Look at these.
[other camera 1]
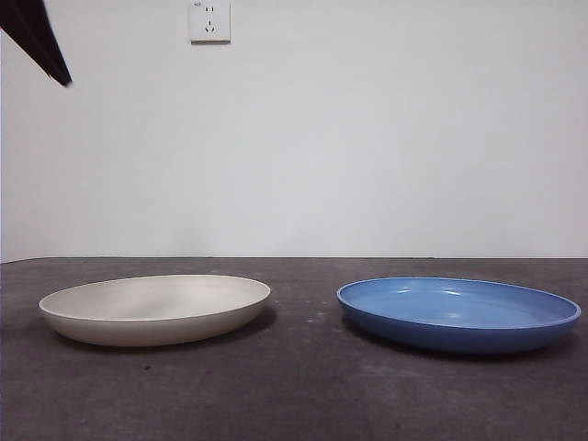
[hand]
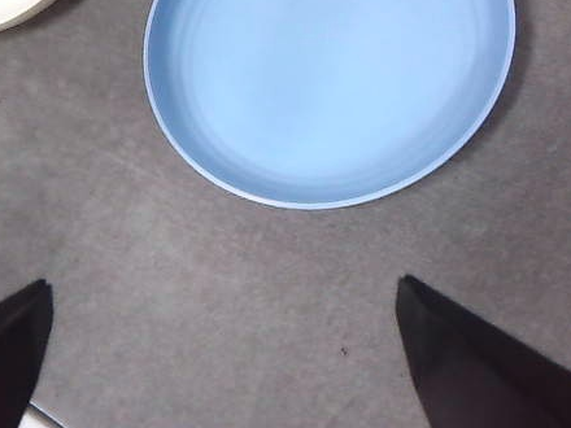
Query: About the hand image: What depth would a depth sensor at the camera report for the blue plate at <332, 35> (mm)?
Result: 338 millimetres
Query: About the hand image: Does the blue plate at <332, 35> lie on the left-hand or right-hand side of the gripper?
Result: Right
